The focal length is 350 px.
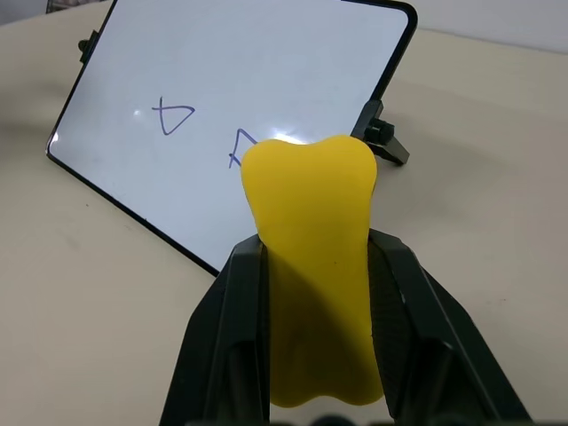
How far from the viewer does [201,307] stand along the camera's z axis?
7.0 centimetres

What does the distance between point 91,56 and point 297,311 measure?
0.34m

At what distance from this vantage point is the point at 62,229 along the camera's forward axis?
268 mm

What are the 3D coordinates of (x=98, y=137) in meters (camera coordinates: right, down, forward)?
(-0.158, -0.066, 0.302)

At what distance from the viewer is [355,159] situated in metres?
0.09

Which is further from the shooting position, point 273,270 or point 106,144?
point 106,144

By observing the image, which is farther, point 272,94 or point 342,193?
point 272,94

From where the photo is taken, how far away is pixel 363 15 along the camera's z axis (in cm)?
21.9

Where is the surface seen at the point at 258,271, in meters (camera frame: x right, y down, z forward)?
(-0.005, 0.013, 0.076)

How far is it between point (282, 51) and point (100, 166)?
17.9 centimetres

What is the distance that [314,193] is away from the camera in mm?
87

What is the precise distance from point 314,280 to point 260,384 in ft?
0.10

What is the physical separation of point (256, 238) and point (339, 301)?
26mm

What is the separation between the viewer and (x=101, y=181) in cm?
29.2

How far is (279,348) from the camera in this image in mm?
89

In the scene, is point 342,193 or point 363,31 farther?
point 363,31

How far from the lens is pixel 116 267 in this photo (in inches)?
9.49

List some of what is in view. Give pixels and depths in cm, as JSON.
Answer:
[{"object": "yellow eraser", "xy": [312, 256], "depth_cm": 8.7}]
